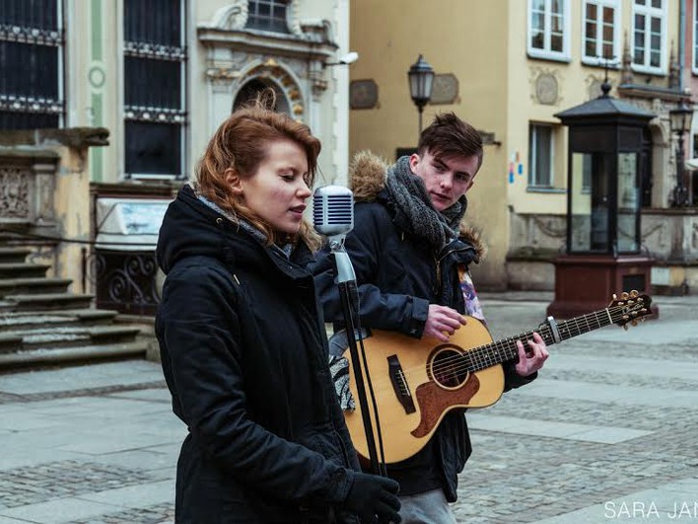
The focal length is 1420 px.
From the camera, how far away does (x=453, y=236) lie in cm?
452

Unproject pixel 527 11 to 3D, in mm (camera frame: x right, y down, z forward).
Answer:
(3720, -5206, 29573)

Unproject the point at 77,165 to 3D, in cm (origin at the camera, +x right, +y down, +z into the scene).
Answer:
(-314, -112, 1644)

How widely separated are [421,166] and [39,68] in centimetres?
1745

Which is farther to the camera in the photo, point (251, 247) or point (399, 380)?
point (399, 380)

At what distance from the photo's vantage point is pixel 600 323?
4.60 metres

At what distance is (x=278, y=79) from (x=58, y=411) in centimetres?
1513

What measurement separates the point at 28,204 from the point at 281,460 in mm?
13987

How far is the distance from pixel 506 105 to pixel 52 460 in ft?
70.3

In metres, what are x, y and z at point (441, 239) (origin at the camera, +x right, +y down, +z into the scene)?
(0.29, -0.07, 4.44)

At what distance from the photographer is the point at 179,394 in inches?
117

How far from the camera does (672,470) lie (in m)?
8.16

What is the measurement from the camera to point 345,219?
3.13 m

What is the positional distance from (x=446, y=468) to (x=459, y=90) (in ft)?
84.9

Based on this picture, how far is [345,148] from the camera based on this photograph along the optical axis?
26.7m

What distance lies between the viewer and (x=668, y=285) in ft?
82.4

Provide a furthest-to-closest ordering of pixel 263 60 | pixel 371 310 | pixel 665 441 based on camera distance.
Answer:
pixel 263 60 → pixel 665 441 → pixel 371 310

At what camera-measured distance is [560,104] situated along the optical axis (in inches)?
1201

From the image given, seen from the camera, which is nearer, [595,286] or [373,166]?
[373,166]

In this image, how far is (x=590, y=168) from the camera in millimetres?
20400

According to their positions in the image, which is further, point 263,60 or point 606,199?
point 263,60

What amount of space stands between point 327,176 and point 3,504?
1942cm

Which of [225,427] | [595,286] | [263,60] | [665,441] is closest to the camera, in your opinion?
[225,427]
